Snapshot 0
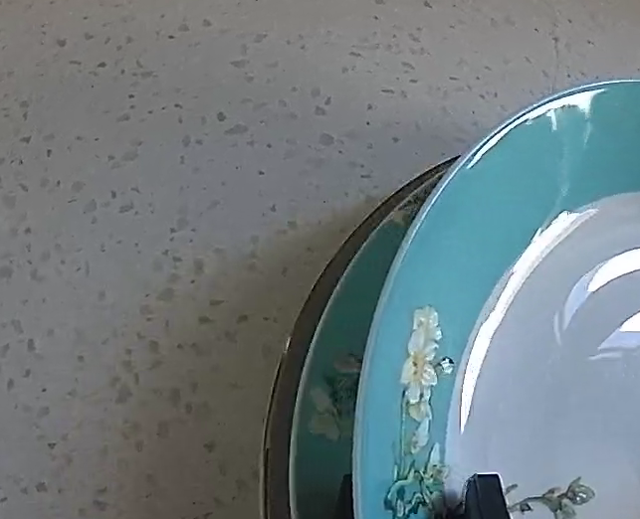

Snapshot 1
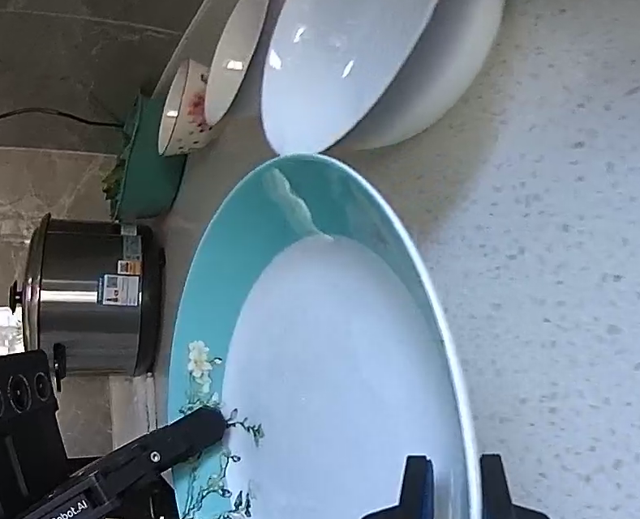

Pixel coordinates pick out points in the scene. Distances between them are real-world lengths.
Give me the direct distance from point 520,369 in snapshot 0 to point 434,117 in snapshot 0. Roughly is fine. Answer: The distance of point 520,369 in snapshot 0 from point 434,117 in snapshot 0 is about 11 centimeters.
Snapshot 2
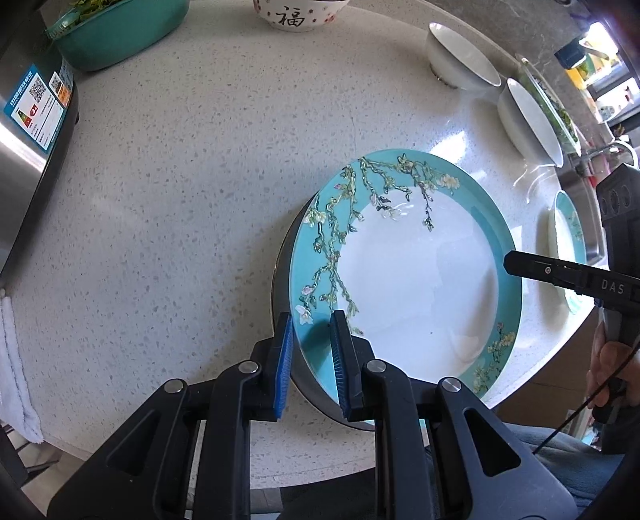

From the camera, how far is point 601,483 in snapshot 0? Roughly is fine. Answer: From where the picture was taken, point 601,483 in snapshot 0 is about 16 centimeters away.
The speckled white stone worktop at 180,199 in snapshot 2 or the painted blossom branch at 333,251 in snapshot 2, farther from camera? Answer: Between the speckled white stone worktop at 180,199 in snapshot 2 and the painted blossom branch at 333,251 in snapshot 2, the object deeper in the scene is the speckled white stone worktop.
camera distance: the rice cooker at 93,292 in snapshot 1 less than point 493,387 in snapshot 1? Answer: no
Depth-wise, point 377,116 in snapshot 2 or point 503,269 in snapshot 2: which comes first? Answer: Of the two, point 377,116 in snapshot 2 and point 503,269 in snapshot 2, the one nearest the camera is point 503,269 in snapshot 2.
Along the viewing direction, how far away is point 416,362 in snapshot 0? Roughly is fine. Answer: The depth of point 416,362 in snapshot 0 is 12 centimeters.
